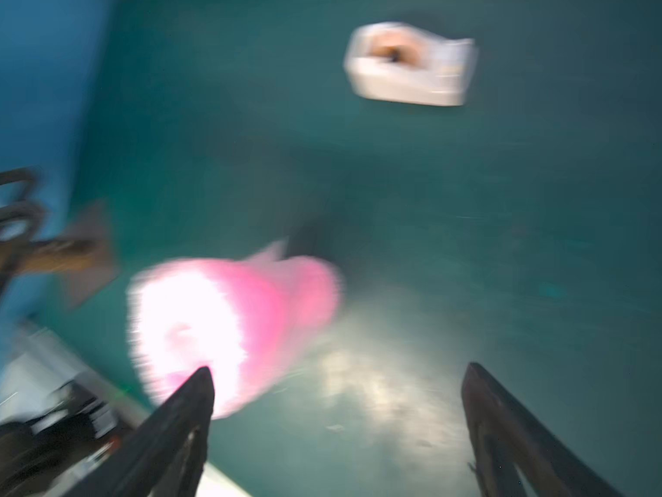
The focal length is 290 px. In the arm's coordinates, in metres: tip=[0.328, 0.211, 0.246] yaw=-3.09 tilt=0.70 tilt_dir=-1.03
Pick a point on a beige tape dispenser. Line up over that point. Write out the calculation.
Beige tape dispenser: pixel (410, 66)
Going straight down, the gripper lands at: (411, 308)
Offset right in the picture ≈ 0.010 m
Offset up in the picture ≈ 0.232 m
Picture right, in the arm's axes = (cos(yaw), sin(yaw)) = (cos(-3.09), sin(-3.09)) = (-0.999, -0.052)
Picture up, in the arm's axes = (-sin(yaw), cos(yaw)) = (0.052, -0.999)
Move = offset right × picture right + offset up × picture up = 0.010 × (-0.999, -0.052) + 0.232 × (0.052, -0.999) = (0.002, -0.232) m
New position = tip + move = (0.328, 0.211) + (0.002, -0.232) = (0.330, -0.021) m
Distance to move = √(0.002² + (-0.232)²) = 0.232 m
Already lined up (within 0.02 m)? 0.232 ≥ 0.02, so no
